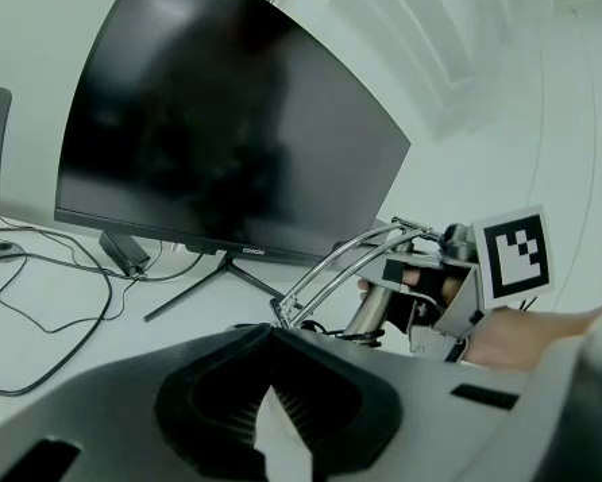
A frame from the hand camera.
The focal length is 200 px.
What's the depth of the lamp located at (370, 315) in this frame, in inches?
8 in
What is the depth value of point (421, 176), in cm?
98 cm
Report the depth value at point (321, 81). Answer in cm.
26 cm
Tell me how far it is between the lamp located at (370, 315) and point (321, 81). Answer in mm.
320 mm
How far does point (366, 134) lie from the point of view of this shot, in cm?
36 cm
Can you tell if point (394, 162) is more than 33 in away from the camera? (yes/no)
No
